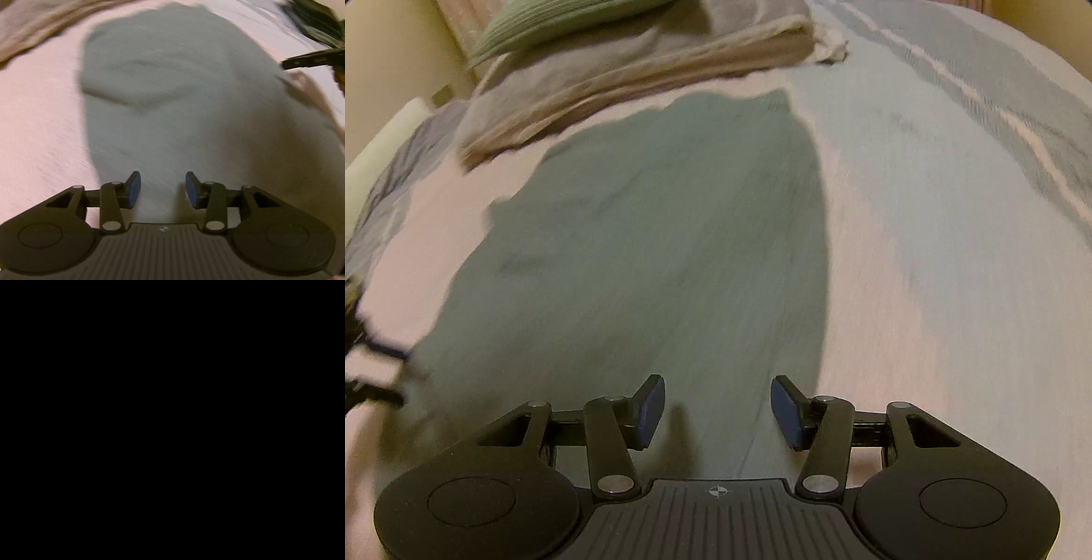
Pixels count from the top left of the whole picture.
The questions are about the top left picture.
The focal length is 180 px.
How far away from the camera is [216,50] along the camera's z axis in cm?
29.4

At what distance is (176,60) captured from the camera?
268 mm

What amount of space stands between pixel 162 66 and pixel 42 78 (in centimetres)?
20.8

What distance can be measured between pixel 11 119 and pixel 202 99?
295 millimetres

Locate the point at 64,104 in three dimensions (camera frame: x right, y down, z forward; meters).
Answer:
(-0.150, -0.050, 0.214)

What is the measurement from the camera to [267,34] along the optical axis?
14.55 inches

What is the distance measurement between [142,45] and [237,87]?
0.176 m

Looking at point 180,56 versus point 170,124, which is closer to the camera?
point 170,124

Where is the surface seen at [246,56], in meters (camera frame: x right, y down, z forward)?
(0.147, -0.162, 0.299)

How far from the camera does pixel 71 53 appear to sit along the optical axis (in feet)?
0.853

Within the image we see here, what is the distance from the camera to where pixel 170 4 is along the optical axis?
0.370 metres

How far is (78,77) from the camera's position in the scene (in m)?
0.236

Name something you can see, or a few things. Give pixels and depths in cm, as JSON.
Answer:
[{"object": "pink bed sheet", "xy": [31, 136], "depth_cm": 18.7}, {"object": "grey-green garment", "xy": [168, 88], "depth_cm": 23.7}, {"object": "blanket", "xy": [50, 21], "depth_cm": 25.5}]

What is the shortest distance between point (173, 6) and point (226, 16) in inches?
5.52

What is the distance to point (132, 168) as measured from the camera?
0.608 ft

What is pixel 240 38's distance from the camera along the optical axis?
0.329 metres

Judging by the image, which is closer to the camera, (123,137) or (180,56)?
(123,137)

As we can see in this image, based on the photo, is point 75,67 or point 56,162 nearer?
point 56,162
